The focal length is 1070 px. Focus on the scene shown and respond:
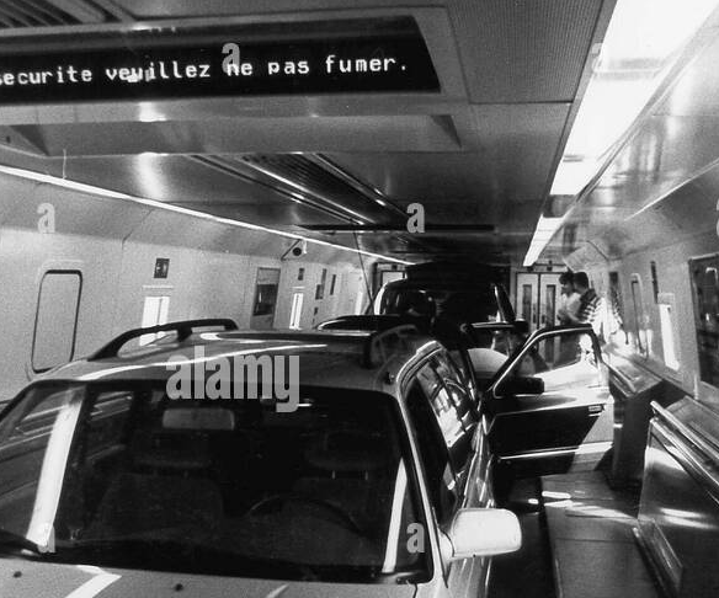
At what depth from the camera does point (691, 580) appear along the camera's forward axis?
21.1ft

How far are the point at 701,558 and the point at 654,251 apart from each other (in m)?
6.62

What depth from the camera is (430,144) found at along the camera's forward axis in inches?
225

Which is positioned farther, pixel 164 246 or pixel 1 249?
pixel 164 246

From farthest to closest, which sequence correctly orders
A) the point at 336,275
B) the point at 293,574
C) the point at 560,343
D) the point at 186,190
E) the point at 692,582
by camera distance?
the point at 336,275
the point at 560,343
the point at 186,190
the point at 692,582
the point at 293,574

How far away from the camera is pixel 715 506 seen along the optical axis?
6.04 metres

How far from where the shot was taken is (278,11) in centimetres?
329

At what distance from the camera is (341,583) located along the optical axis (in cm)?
310

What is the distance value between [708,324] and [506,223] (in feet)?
12.1

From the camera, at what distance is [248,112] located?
4.05m

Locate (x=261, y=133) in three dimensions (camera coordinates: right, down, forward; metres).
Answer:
(-0.46, -0.75, 5.02)

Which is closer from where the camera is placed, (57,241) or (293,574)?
(293,574)

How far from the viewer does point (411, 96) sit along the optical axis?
13.1ft

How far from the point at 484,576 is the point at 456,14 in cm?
262

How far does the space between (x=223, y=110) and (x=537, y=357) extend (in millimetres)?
5456

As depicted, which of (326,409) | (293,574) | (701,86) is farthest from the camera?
(701,86)

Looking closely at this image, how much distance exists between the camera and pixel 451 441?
4.86 m

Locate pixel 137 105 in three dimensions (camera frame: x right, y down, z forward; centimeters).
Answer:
(-80, -69, 388)

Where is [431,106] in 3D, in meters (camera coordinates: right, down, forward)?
(0.27, -0.75, 4.42)

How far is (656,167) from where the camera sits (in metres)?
7.29

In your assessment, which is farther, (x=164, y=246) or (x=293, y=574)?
(x=164, y=246)

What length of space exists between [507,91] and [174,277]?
6.79 m

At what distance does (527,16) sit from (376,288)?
18734 mm
